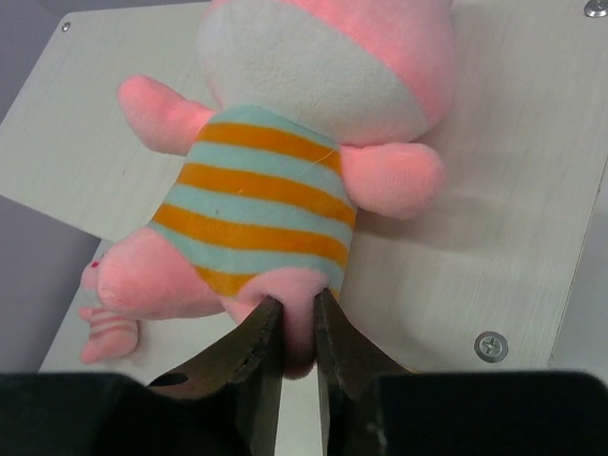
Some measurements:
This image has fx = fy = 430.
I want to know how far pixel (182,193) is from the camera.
14.5 centimetres
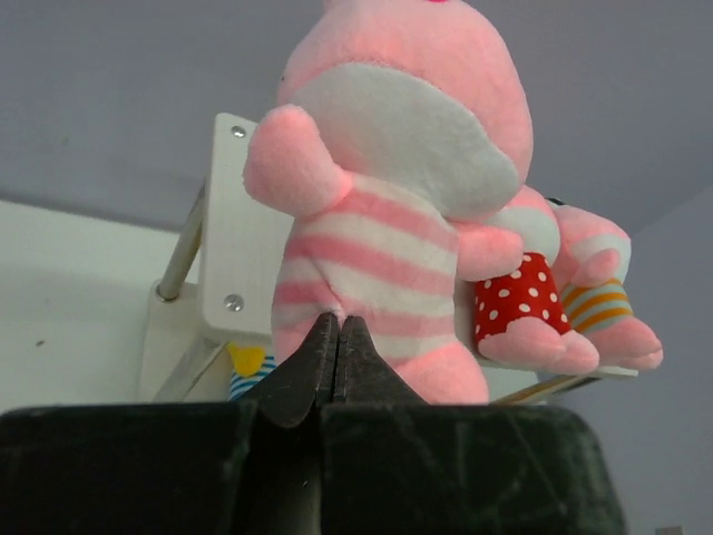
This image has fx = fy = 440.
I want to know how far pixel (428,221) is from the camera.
16.0 centimetres
